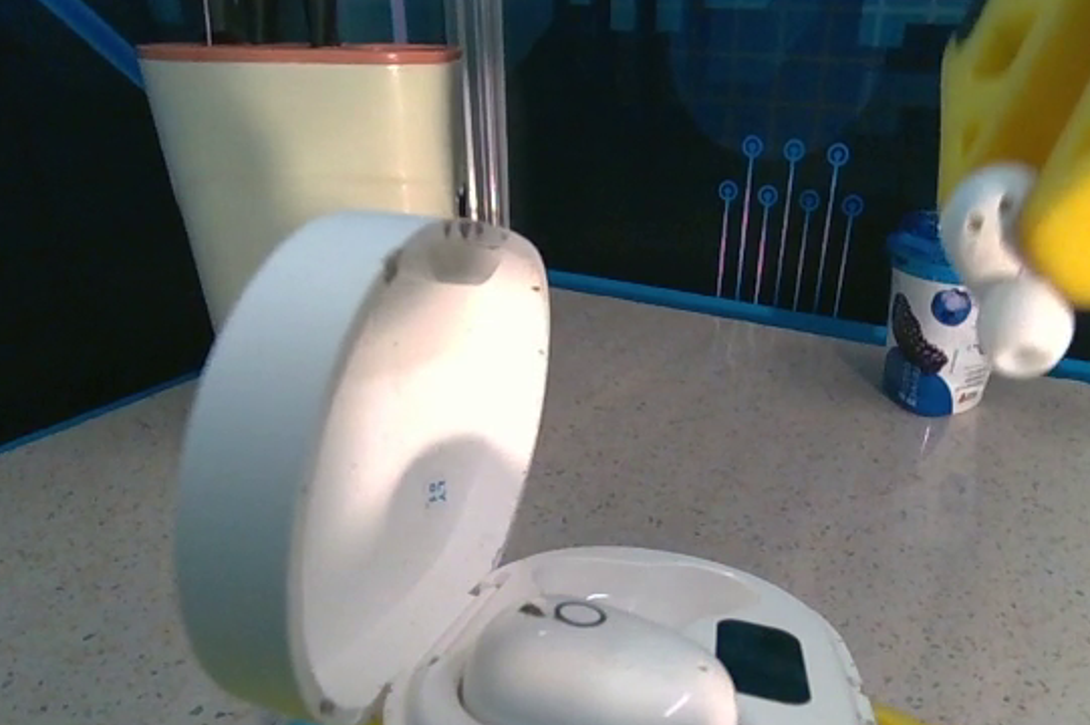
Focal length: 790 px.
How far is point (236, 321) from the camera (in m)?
0.046
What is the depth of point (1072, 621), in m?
0.326
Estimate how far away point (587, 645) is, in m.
0.056
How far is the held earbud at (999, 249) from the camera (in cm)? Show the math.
Real span ≈ 2.8 cm
Edges: (977, 172), (1035, 375)
Span in the image = √((1035 − 977)² + (375 − 172)²) = 211 px
Distance from the camera = focal length × real span ÷ span in the image = 790 × 2.8 ÷ 211 = 10.5 cm
